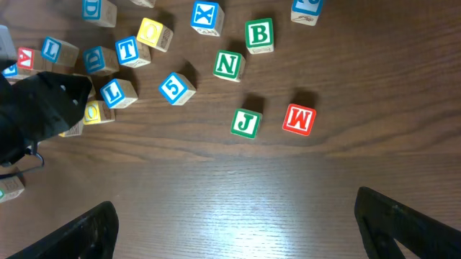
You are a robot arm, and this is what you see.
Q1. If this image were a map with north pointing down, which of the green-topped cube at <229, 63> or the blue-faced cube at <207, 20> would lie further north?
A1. The green-topped cube.

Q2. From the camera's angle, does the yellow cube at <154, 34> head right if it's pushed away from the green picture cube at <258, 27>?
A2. No.

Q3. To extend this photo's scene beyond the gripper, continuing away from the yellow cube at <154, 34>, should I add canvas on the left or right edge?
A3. Right.

